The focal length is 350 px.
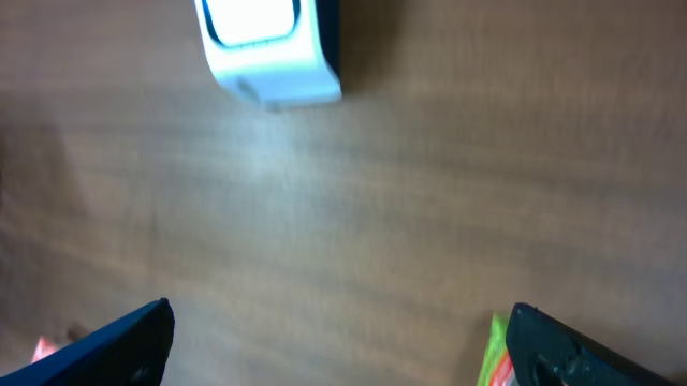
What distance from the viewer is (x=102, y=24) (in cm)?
37.8

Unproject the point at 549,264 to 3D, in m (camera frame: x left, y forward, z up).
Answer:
(-0.133, 0.219, -0.046)

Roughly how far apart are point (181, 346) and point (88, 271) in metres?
0.149

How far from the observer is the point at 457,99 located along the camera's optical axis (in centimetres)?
24.1

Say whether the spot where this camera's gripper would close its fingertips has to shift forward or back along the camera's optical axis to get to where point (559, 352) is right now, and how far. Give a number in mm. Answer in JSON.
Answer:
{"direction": "back", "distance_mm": 22}

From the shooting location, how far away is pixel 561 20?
0.219 meters

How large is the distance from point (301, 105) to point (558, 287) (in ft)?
0.738

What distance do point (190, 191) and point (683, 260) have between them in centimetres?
36.2

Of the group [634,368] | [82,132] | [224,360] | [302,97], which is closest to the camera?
[634,368]

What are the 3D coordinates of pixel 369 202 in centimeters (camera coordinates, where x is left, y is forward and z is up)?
(-2.2, 26.3, -0.8)

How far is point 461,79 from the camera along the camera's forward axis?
24.0 cm

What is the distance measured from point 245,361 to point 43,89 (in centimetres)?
40.3

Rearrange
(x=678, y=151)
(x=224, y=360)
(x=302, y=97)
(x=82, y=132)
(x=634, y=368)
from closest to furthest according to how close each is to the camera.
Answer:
(x=634, y=368), (x=678, y=151), (x=302, y=97), (x=224, y=360), (x=82, y=132)

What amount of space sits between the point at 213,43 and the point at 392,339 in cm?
24.6

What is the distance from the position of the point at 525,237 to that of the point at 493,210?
1.01 inches

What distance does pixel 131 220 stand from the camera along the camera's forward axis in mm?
356

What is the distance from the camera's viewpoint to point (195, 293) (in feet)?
1.062

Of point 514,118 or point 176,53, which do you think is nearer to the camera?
point 514,118

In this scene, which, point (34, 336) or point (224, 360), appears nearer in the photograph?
point (224, 360)

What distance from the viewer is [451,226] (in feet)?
0.792

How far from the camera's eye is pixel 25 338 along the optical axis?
1.374 ft

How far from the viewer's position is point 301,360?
282mm

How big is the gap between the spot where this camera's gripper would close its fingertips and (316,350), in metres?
0.205

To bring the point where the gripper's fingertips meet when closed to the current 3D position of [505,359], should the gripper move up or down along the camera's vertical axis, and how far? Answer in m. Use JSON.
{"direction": "down", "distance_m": 0.068}

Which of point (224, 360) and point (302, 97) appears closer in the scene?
point (302, 97)

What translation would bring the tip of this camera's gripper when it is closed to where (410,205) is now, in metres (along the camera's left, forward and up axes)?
(-0.051, 0.157, 0.025)

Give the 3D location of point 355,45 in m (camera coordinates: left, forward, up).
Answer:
(-0.012, 0.269, 0.114)
